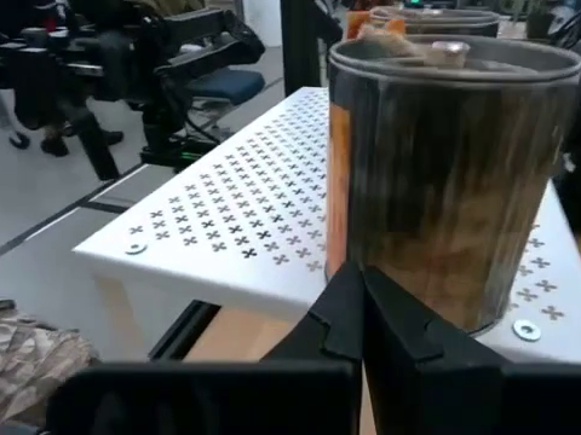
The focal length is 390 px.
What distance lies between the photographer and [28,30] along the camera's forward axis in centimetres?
43.8

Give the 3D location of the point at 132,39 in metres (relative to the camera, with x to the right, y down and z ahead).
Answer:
(-0.208, -0.236, 0.536)

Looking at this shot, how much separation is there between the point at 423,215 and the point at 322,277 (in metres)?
0.067

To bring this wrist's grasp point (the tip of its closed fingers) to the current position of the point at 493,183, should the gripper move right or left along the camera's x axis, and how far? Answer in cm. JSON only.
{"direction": "right", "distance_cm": 3.5}

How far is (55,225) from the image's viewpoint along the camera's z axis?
2.136 meters

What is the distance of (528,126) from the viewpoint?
95 mm

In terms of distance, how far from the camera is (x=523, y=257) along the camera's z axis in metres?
0.168

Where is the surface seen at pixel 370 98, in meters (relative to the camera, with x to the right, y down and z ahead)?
(0.021, -0.031, 0.100)

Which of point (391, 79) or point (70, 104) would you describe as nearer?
point (391, 79)

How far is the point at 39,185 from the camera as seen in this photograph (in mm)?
2571

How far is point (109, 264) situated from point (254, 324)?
188 millimetres

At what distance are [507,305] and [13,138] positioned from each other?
12.271 ft

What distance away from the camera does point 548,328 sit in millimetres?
134

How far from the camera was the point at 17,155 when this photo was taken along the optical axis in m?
3.003

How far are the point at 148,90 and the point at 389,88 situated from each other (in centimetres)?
56.0

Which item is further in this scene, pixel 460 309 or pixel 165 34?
pixel 165 34

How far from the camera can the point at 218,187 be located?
0.240 m

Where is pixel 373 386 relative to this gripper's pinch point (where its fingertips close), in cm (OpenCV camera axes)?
(-0.2, 2.0, -2.2)

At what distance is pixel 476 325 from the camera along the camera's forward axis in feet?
0.429

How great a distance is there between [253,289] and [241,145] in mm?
158

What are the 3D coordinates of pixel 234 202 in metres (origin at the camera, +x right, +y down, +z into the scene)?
(-0.031, -0.008, 0.224)

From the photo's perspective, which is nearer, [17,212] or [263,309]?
[263,309]

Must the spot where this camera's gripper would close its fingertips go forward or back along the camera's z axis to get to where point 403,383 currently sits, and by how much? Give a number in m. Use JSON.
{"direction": "back", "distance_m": 0.043}

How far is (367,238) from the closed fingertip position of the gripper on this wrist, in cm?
1.7

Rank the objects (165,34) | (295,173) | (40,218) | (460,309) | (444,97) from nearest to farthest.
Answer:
(444,97) → (460,309) → (295,173) → (165,34) → (40,218)

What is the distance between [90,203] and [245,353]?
226.3cm

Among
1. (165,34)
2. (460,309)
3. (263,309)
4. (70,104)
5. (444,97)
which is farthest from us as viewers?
(165,34)
